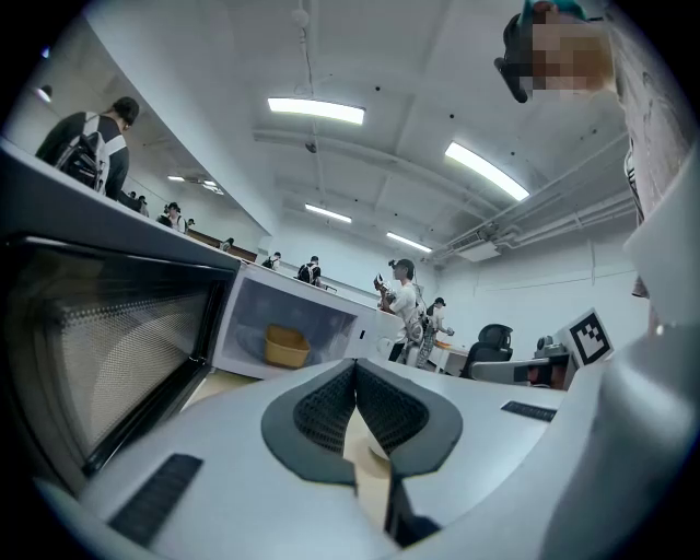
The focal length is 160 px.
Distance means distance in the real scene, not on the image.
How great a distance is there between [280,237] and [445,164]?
4.518 metres

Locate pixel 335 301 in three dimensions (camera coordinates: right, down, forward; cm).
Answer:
(-3.9, 5.2, 37.7)

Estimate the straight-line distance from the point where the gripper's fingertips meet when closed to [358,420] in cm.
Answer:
32.3

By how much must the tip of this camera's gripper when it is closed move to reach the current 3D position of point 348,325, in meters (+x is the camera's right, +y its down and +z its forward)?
(-0.018, 0.070, 0.317)

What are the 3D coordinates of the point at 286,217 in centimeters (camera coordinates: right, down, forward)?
(-207.1, -193.9, 480.7)

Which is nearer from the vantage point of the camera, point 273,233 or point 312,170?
point 312,170

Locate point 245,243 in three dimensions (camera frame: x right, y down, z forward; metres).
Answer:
(-3.009, -1.002, 4.149)

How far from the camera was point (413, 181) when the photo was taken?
8.217 ft

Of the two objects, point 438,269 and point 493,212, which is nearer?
point 493,212

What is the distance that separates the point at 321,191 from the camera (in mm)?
3701

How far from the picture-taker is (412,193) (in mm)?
2971

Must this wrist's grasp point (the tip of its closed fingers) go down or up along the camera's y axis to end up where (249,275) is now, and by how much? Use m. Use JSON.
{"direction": "up", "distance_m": 0.060}

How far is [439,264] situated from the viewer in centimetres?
486.7

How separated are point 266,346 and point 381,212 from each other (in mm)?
4158

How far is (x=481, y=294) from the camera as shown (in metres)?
3.009

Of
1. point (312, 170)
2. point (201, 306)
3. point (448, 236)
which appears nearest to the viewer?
point (201, 306)

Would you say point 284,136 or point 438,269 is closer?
point 284,136

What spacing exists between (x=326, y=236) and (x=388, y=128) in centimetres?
337.7

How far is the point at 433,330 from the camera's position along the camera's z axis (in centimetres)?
278.3

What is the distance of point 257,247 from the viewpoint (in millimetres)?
4524

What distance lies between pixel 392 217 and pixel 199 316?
4287mm

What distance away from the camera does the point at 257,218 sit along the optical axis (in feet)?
12.097

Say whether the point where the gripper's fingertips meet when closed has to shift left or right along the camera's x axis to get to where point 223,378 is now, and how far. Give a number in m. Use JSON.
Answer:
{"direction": "left", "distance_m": 0.266}

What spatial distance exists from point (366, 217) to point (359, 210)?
0.265 metres

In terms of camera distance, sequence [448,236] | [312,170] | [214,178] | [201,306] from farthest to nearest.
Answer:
[448,236] → [312,170] → [214,178] → [201,306]

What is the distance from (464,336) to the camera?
3.036 m

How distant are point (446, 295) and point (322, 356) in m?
4.710
